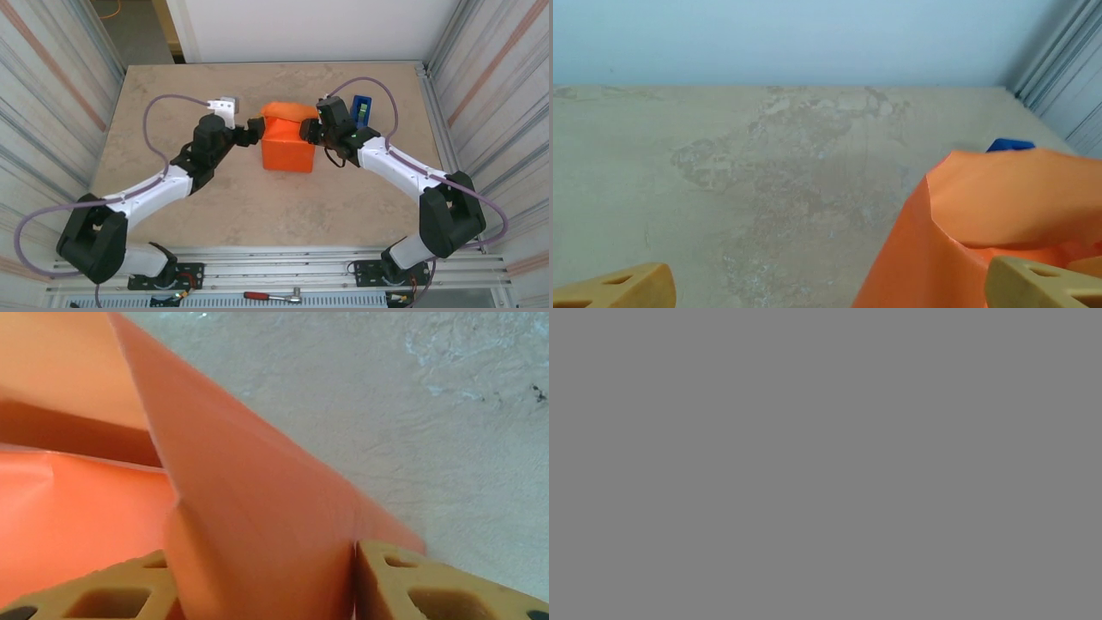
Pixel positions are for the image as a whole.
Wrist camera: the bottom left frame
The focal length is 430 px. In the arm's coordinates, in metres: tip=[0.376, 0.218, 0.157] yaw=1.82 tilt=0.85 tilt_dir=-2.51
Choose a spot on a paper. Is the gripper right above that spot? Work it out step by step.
Paper: at (238, 508)
Where the gripper would land: (393, 551)
Gap right in the image ~ 0.005 m, after correcting for the viewing angle (in raw pixels, the point is left of the landing spot)
Gap up in the image ~ 0.009 m
Image right, in the arm's axes = (cos(yaw), sin(yaw)) = (cos(1.82), sin(1.82)) = (-0.247, 0.969)
Image up, in the arm's axes = (-sin(yaw), cos(yaw)) = (-0.969, -0.247)
Move = gap right * image right + gap up * image up = 0.005 * (-0.247, 0.969) + 0.009 * (-0.969, -0.247) = (-0.010, 0.003) m
Target = tip + move = (0.376, 0.218) + (-0.010, 0.003) = (0.366, 0.221) m
Length of the move = sqrt((-0.010)**2 + 0.003**2) = 0.010 m
Lined up (within 0.02 m)? 0.010 < 0.02, so yes
